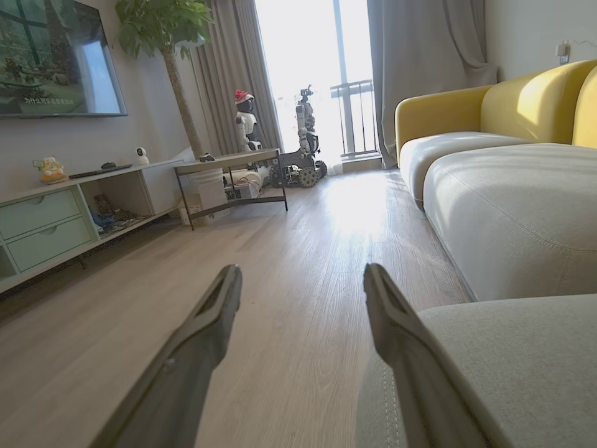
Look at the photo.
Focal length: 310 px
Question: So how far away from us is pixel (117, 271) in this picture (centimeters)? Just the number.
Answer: 169.2

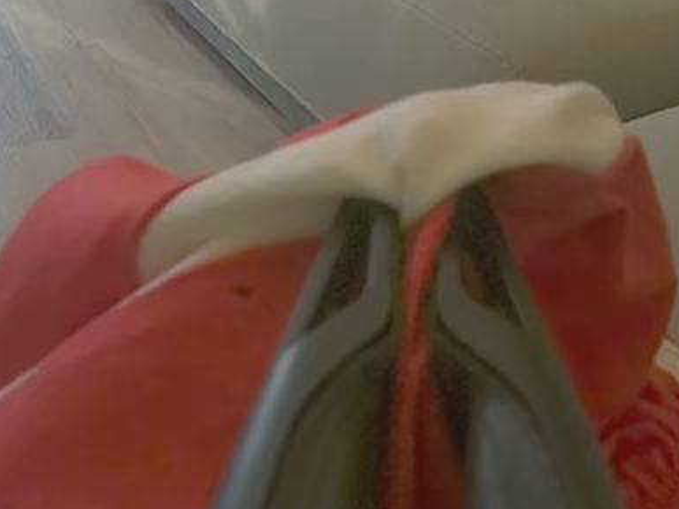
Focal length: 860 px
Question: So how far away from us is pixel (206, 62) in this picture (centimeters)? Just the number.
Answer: 156.1

